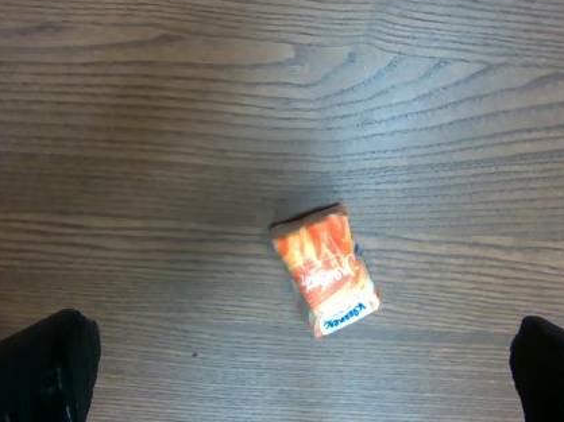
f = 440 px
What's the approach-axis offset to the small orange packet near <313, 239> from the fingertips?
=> 16 cm
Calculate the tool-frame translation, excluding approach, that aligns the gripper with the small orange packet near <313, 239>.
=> right by 1 cm, down by 8 cm
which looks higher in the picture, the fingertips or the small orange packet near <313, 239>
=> the small orange packet near <313, 239>
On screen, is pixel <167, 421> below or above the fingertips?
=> below
